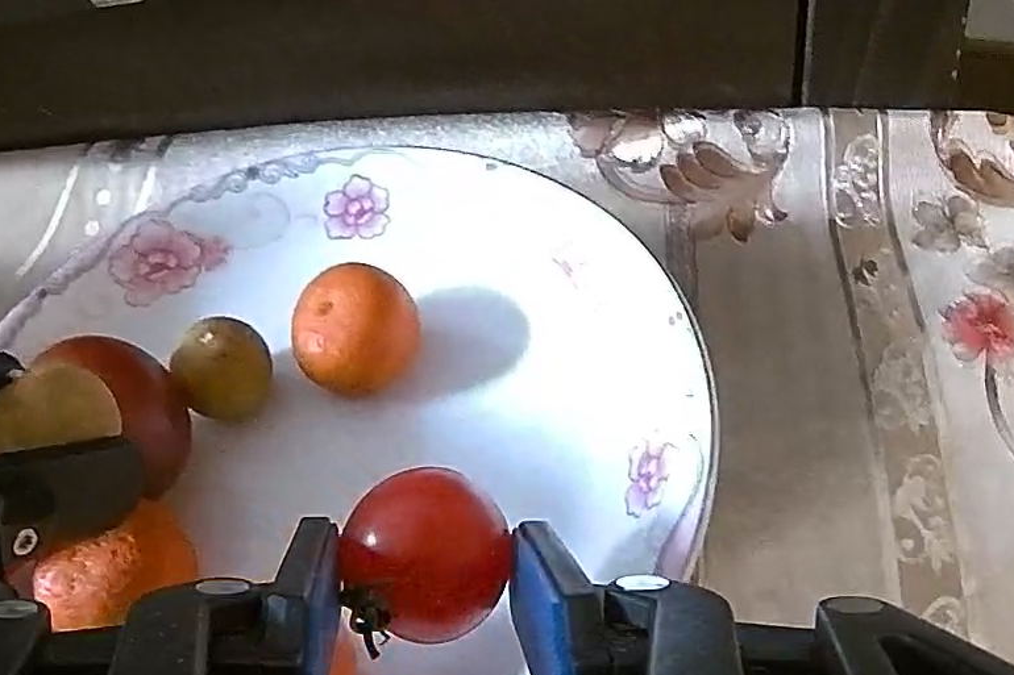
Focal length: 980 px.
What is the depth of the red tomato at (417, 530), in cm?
14.6
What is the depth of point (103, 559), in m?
0.184
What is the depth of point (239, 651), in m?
0.099
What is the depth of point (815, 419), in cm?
21.3
